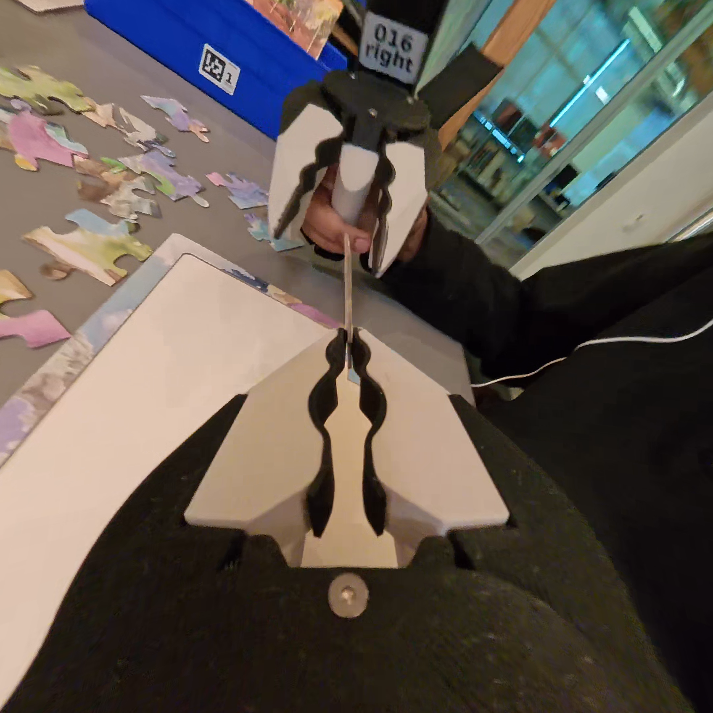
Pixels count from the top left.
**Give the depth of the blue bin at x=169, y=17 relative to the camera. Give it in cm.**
36.7 cm

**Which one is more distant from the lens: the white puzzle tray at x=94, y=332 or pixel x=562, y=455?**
pixel x=562, y=455

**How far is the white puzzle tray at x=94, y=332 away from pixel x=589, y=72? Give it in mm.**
6950 mm

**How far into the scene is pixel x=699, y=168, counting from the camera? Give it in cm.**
235.4 cm

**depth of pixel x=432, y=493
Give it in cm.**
6.9 cm

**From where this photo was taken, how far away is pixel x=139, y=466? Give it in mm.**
146 mm

